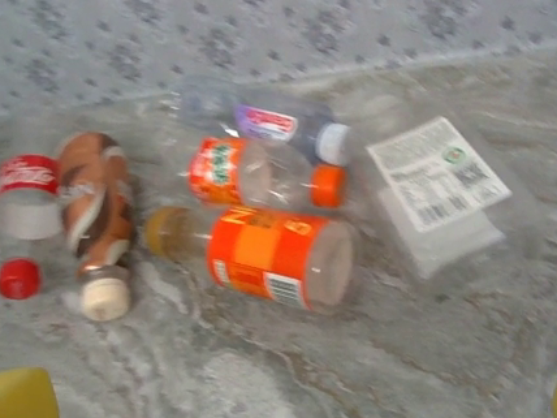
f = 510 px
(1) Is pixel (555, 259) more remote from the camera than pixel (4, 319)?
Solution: no
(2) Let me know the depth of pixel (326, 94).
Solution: It's 19.3 inches away.
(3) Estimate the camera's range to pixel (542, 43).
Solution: Depth: 18.3 inches.
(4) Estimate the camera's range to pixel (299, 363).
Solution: Its depth is about 12.6 inches.
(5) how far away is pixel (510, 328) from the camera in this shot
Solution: Roughly 11.6 inches from the viewpoint.
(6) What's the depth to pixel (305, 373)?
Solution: About 12.4 inches.
